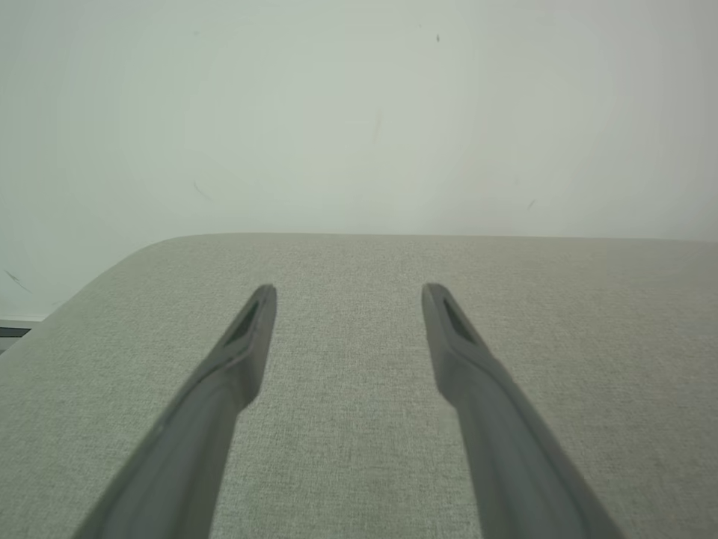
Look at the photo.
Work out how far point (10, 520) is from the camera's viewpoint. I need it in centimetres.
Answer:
The depth is 17 cm.
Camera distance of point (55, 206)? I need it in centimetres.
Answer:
Looks like 66 cm.
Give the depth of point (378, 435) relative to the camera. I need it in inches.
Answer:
Depth: 9 in.
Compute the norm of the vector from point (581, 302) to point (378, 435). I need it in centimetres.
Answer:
Approximately 24 cm.
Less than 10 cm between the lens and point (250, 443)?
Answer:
no
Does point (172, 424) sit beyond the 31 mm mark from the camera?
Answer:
yes
